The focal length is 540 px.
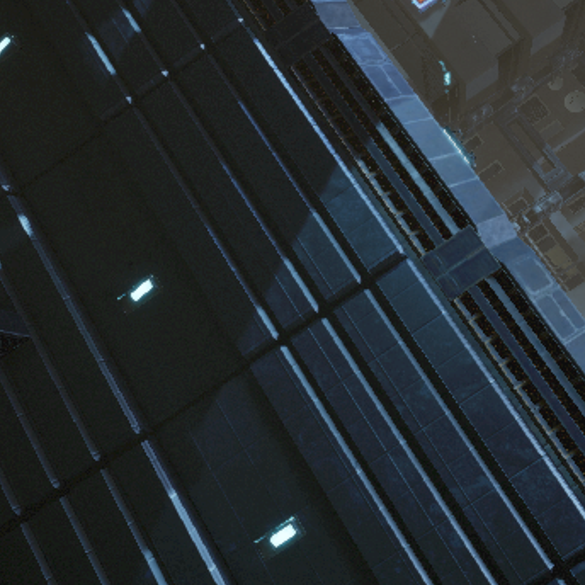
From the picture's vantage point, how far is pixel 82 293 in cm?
1201

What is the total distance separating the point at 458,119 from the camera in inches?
918

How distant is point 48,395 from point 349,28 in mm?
9947

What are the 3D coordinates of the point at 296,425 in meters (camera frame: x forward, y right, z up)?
(9.78, 0.13, -2.44)

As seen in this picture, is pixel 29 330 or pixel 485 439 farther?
pixel 29 330

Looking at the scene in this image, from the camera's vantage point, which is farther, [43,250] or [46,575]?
[43,250]

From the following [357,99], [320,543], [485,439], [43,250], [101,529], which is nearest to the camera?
[485,439]

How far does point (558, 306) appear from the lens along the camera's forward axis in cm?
957

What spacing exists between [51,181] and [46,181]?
0.12 m

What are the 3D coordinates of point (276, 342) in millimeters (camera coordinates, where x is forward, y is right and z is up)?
(10467, -226, -992)

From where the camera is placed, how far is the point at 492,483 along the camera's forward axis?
8.48 meters

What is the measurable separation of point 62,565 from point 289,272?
22.6 feet

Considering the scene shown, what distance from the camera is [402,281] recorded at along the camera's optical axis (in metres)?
9.79

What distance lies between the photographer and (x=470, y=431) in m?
8.88

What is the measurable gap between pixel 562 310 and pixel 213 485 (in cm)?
731

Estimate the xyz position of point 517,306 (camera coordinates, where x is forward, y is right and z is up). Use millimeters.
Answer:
(9619, 4234, -273)

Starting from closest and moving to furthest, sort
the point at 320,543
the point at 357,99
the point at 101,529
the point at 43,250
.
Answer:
the point at 320,543 < the point at 101,529 < the point at 357,99 < the point at 43,250

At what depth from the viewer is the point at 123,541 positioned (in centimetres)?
1030

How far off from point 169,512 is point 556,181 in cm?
1760

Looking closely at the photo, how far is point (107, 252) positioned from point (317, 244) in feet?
14.5

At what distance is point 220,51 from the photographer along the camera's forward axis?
12061 mm

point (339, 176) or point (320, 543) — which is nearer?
point (320, 543)

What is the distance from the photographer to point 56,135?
42.9 ft
